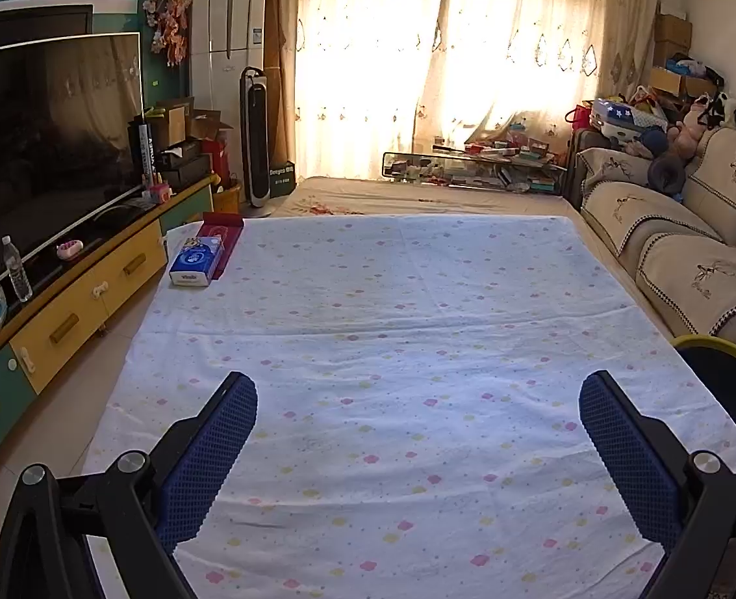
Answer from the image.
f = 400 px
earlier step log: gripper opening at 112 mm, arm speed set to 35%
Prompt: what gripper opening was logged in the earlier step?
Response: 112 mm

Prompt: What's the depth to the spot at pixel (135, 125)?
Response: Approximately 1688 mm.

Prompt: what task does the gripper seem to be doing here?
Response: Unclear, maybe picking up the blue and white pack

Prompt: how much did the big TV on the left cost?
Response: Can't tell the TV's price from a photo.

Prompt: How far is the spot at pixel (658, 124) from the blue tissue pack @ (195, 263)?
Response: Approximately 2631 mm.

Prompt: Can you tell how much farther the camera is from the spot at pixel (631, 110) than from the spot at pixel (325, 458)?
Response: Approximately 1579 mm.

Prompt: Do you think the flowered tablecloth @ (405, 335) or the spot at pixel (414, 290) is closer to the camera?
Response: The flowered tablecloth @ (405, 335).

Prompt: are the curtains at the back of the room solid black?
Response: No, they're light cream with a pattern.

